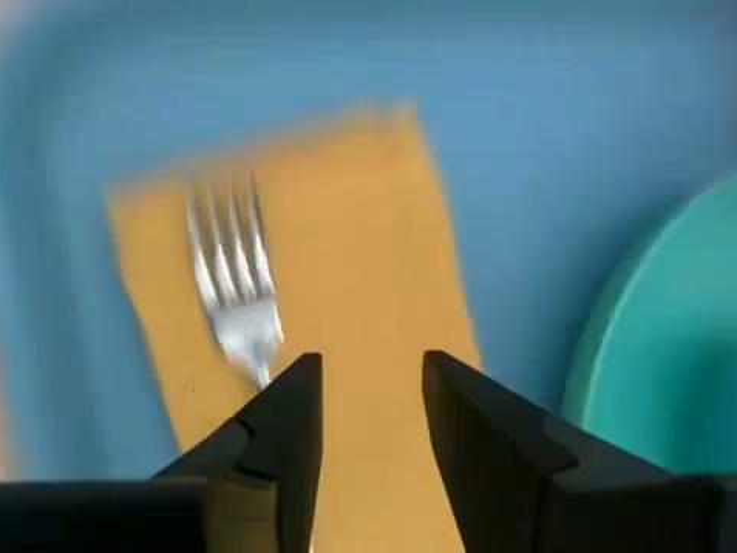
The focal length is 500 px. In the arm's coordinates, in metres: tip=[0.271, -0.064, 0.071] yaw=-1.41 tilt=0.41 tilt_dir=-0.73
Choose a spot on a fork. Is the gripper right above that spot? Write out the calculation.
Fork: at (234, 291)
Spot straight below the gripper: (282, 313)
Offset right in the image: about -0.018 m
Offset up in the image: about 0.009 m
Image right, in the arm's axes = (cos(yaw), sin(yaw)) = (cos(-1.41), sin(-1.41)) = (0.160, -0.987)
Image up, in the arm's axes = (-sin(yaw), cos(yaw)) = (0.987, 0.160)
Move = offset right * image right + offset up * image up = -0.018 * (0.160, -0.987) + 0.009 * (0.987, 0.160) = (0.006, 0.019) m
New position = tip + move = (0.271, -0.064) + (0.006, 0.019) = (0.277, -0.045) m
Distance to move = sqrt(0.006^2 + 0.019^2) = 0.01992 m
Lined up (within 0.02 m)? 0.01992 < 0.02, so yes
